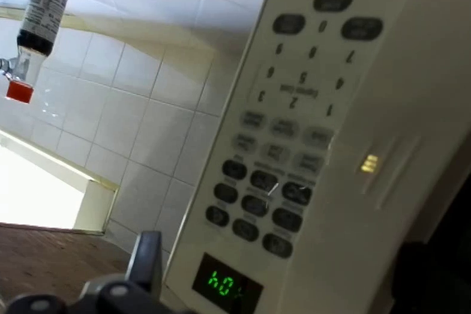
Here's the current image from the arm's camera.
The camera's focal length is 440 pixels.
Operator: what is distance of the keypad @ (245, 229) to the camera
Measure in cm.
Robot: The keypad @ (245, 229) sits about 20.2 cm away.
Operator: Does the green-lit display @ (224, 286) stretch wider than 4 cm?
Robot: No
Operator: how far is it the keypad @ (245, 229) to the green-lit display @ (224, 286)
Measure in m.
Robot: My estimate is 0.029 m.
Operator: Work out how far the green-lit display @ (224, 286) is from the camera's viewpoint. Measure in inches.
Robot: About 8.1 in.
